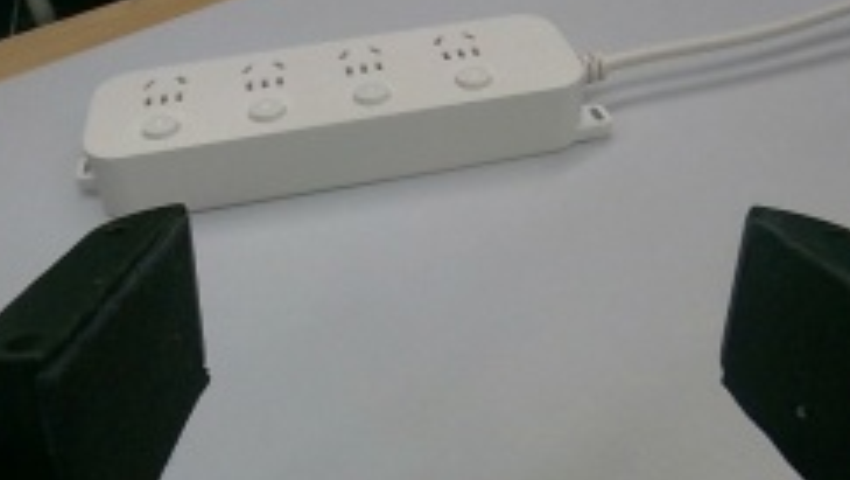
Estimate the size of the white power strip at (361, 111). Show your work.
True size ≈ 19.8 cm
Endpoints: (85, 153), (583, 78)
Apparent size = √((583 − 85)² + (153 − 78)²) = 504 px
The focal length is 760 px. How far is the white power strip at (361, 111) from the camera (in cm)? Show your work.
Distance from the camera = focal length × true size / apparent size = 760 × 19.8 / 504 = 29.9 cm
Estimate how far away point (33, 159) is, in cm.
35.0
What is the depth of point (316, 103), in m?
0.30
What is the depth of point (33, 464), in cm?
7.3
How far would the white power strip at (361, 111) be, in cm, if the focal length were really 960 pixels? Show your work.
Distance from the camera = focal length × true size / apparent size = 960 × 19.8 / 504 = 37.7 cm
